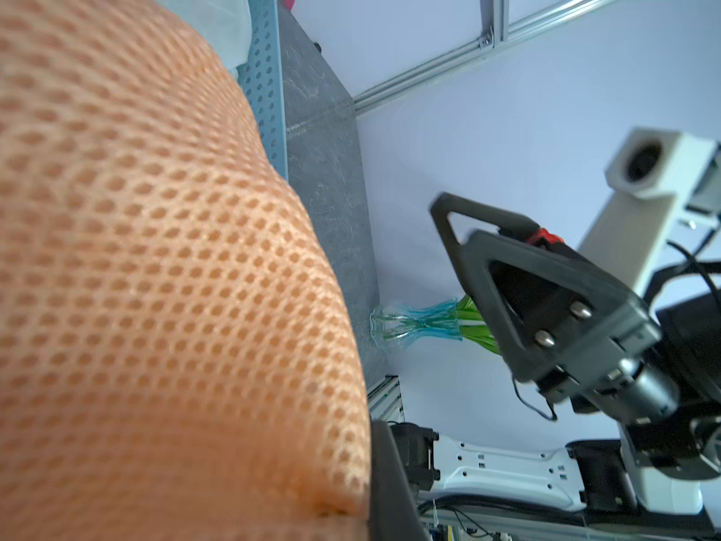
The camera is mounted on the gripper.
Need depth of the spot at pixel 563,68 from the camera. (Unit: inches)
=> 26.8 inches.
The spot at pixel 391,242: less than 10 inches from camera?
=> no
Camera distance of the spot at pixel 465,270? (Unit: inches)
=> Depth: 5.7 inches.
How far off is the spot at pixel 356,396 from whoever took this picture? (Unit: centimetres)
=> It's about 7.3 centimetres away.
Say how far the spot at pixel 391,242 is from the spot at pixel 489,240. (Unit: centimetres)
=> Best guess: 67.6 centimetres.
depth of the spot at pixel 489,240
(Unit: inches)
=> The spot at pixel 489,240 sits about 5.4 inches away.
